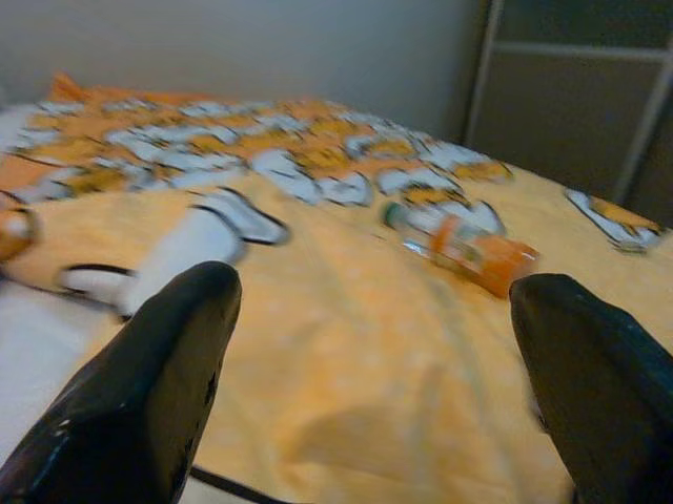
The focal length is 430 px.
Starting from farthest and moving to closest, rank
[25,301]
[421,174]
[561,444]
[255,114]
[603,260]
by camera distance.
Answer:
[255,114] → [421,174] → [603,260] → [25,301] → [561,444]

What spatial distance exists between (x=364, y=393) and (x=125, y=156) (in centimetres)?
61.0

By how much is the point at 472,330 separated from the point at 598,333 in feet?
0.79

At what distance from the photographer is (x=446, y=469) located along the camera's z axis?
0.783 feet

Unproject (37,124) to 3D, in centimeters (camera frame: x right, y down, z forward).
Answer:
(-61.1, -25.9, 86.5)

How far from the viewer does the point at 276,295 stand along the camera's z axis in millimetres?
296

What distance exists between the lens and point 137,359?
6.2 cm

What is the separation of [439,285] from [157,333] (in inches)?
11.39

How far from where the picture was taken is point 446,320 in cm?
29.5

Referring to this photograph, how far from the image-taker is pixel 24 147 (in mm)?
715

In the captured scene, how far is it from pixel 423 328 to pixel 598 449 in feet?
0.70

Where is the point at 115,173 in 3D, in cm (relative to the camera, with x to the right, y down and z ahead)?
(-31.7, -11.1, 60.5)

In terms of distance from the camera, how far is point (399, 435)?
0.24 meters

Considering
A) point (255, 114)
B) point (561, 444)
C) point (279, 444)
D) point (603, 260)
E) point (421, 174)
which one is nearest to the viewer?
point (561, 444)

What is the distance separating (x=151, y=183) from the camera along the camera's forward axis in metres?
0.58

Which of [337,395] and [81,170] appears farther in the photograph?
[81,170]

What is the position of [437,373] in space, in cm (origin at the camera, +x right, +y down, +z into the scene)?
(5.9, 7.3, 25.9)

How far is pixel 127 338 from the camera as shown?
0.07 m

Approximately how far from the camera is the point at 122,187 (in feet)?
1.84

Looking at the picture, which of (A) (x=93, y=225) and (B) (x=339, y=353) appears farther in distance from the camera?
(A) (x=93, y=225)

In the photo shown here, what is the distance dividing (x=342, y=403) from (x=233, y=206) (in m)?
0.20

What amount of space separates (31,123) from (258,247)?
824mm

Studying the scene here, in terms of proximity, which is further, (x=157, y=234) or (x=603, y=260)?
(x=603, y=260)
